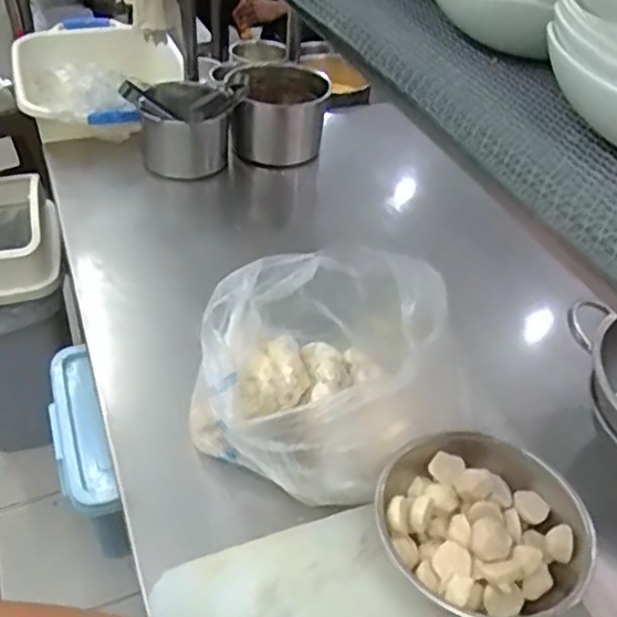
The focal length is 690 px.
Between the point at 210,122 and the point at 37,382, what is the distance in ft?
3.087

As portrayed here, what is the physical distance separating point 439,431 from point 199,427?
0.244 meters

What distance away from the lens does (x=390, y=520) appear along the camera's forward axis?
573 millimetres

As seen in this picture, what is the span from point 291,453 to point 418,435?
0.118 metres

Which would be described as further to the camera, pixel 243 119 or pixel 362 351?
pixel 243 119

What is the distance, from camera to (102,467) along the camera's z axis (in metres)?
1.243

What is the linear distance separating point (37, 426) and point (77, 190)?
2.887 ft

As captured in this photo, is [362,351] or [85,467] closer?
[362,351]

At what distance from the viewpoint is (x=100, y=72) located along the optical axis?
1133 mm

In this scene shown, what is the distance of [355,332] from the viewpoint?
0.725 meters

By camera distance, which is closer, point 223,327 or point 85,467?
point 223,327

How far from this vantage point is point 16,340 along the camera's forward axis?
1589 millimetres

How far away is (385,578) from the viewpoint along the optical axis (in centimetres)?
58.9

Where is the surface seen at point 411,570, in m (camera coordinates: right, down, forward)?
(0.085, 0.216, 0.572)

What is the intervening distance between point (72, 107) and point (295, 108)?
0.383 metres

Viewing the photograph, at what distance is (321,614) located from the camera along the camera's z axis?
0.567 meters

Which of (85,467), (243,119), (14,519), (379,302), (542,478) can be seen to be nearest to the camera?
(542,478)

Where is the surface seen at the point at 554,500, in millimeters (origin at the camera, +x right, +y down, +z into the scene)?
(223, 174, 630)

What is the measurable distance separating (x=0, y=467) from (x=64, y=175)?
101.8cm

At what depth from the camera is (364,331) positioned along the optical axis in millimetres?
725

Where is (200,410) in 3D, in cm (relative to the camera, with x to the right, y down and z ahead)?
(-11.1, 10.6, 70.7)

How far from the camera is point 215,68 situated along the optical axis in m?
1.551

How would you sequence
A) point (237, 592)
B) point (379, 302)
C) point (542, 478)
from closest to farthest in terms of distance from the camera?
1. point (237, 592)
2. point (542, 478)
3. point (379, 302)
